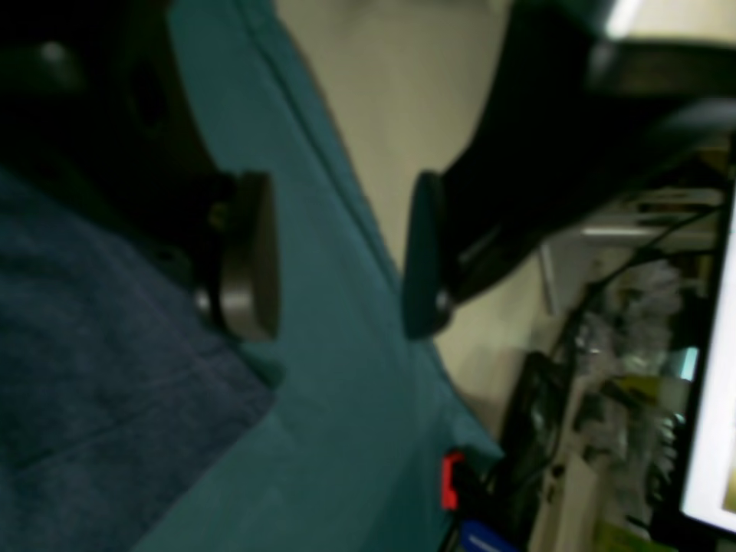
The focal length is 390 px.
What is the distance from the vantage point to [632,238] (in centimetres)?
66.3

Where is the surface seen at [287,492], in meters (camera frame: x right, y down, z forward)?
(-0.061, 0.165, 0.303)

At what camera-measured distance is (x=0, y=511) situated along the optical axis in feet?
0.581

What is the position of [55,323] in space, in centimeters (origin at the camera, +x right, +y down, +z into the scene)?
(-15.2, 2.3, 18.7)

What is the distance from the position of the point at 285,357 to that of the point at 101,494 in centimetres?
12.8

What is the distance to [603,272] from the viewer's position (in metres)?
0.814

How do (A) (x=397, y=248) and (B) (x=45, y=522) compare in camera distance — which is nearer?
(B) (x=45, y=522)

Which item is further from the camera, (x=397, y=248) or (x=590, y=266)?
(x=590, y=266)

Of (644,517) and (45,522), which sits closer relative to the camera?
(45,522)

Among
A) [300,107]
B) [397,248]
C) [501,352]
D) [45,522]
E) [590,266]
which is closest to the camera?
[45,522]

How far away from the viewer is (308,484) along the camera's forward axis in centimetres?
31.8

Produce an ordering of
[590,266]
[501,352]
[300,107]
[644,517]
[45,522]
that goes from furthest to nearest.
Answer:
[644,517] > [590,266] > [501,352] > [300,107] > [45,522]

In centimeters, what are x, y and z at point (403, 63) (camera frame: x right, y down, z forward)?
(3.3, -20.0, 37.9)

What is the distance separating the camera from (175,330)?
0.746 feet

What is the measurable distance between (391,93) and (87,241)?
283mm

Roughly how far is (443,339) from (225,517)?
286 millimetres

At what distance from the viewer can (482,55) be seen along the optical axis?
1.583ft

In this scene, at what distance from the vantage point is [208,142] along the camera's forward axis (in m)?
0.242

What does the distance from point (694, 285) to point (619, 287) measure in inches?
17.01

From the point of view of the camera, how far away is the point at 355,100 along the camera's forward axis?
0.335 m

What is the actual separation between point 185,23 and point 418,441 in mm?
419

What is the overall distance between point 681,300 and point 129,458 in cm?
130.9

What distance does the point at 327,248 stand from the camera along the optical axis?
1.047 feet
